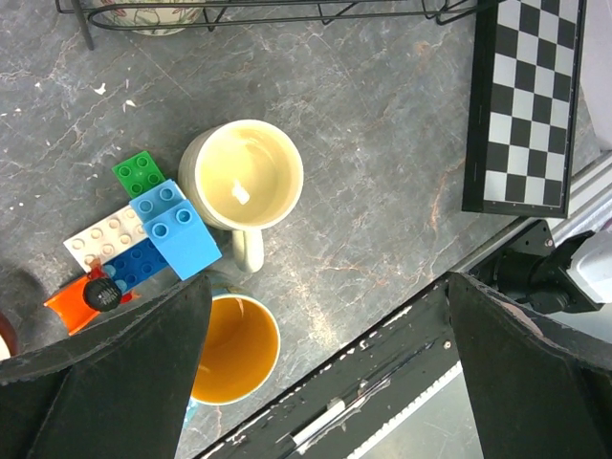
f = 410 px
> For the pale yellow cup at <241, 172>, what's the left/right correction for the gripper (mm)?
89 mm to the left
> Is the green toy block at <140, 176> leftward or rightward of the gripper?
left
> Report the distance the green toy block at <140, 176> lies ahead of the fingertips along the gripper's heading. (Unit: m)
0.174 m
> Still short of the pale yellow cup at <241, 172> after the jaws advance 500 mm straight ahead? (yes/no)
no
